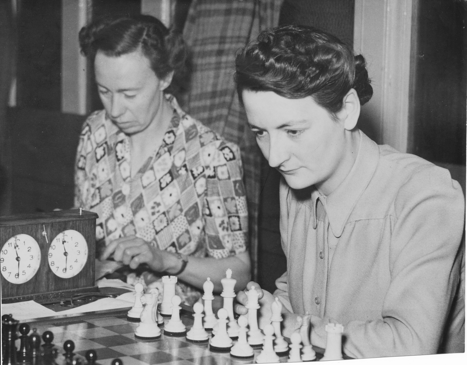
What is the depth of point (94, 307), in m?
1.662
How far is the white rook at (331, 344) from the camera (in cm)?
146.2
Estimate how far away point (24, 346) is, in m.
1.497
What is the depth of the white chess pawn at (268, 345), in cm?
148.9
